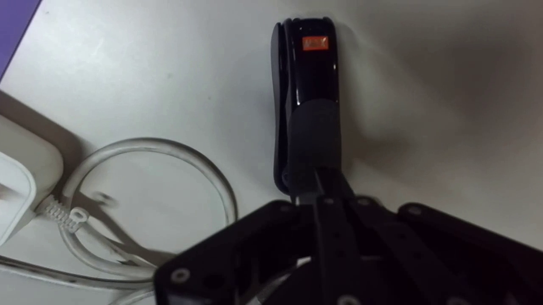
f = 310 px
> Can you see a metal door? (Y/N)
N
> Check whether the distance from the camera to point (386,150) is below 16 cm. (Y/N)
N
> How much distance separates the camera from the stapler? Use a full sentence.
Relative to the camera, the stapler sits at a depth of 17.6 cm.
